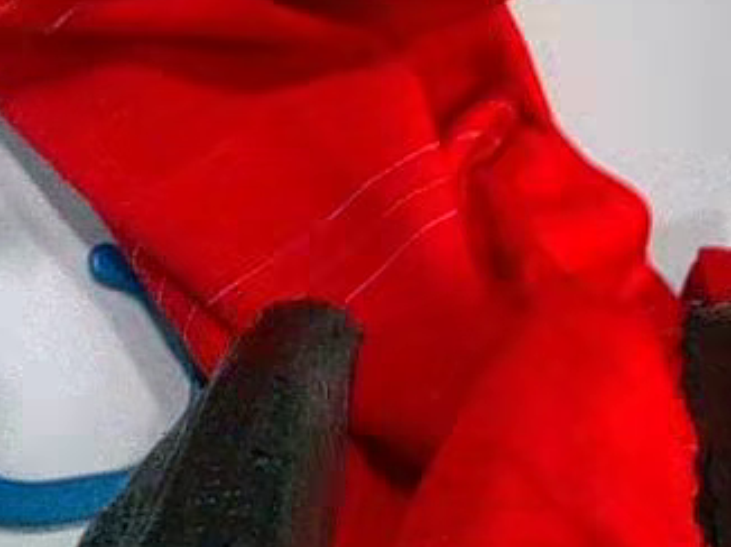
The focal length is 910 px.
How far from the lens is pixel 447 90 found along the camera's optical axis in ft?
0.659

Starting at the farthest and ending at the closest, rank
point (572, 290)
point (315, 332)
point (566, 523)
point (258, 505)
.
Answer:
point (572, 290) > point (566, 523) > point (315, 332) > point (258, 505)

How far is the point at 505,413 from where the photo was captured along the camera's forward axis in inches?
5.49

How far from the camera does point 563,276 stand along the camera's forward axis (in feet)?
0.605

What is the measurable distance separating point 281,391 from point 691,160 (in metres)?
0.279

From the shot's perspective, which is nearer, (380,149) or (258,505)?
(258,505)

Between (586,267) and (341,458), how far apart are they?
0.128 metres

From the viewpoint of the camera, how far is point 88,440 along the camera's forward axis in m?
0.165

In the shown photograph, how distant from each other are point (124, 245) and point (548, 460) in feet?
0.291

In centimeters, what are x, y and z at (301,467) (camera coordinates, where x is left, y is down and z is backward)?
(0.5, 1.6, -7.3)

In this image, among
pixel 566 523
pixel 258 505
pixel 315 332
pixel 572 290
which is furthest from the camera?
pixel 572 290

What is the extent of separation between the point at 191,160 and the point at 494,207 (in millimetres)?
64

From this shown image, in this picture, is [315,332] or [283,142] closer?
[315,332]

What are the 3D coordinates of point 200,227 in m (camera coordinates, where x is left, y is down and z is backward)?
(0.030, -0.009, -0.168)

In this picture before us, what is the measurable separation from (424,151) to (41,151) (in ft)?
0.236

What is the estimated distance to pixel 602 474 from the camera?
134 mm

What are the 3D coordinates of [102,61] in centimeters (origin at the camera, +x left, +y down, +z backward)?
(4.9, -3.9, -16.9)

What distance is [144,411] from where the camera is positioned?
0.173m

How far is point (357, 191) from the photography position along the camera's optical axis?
175 millimetres

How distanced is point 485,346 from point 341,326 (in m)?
0.070

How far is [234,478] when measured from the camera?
7.0cm

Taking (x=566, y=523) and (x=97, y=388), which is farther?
(x=97, y=388)

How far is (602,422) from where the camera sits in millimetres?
141
